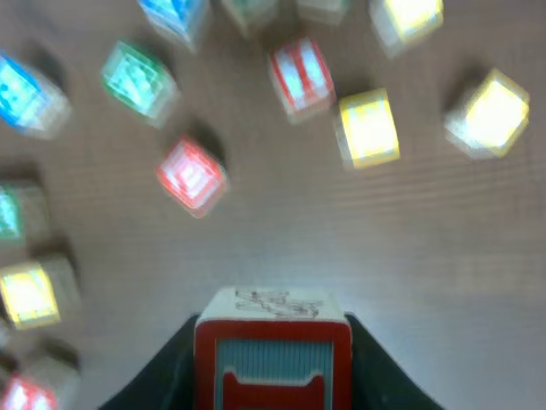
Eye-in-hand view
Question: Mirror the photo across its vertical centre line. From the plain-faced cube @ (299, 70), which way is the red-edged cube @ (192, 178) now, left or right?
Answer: Right

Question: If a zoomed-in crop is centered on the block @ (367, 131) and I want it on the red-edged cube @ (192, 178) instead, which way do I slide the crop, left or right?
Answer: Left

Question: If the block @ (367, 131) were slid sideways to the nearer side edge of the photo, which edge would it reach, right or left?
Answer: Right

